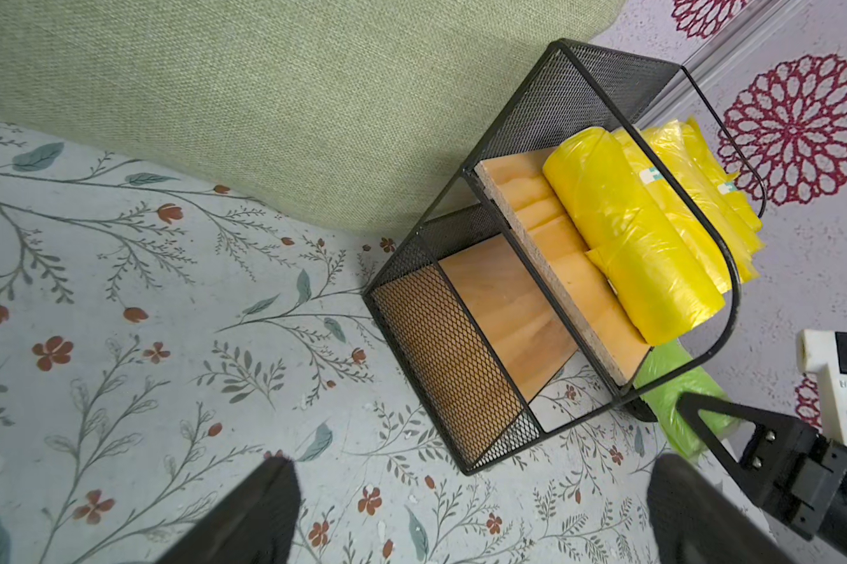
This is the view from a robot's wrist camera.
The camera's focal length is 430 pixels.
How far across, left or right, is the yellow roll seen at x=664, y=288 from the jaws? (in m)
The lateral shift required before the jaws line up with the yellow roll seen at x=664, y=288 is 0.11 m to the right.
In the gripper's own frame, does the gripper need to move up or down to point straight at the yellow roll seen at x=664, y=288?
To aim directly at the yellow roll seen at x=664, y=288, the end effector must shift, in its own frame, down.
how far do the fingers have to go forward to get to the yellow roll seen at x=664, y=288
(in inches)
Along where the gripper points, the separation between its tips and the yellow roll seen at x=664, y=288 is 6 in.
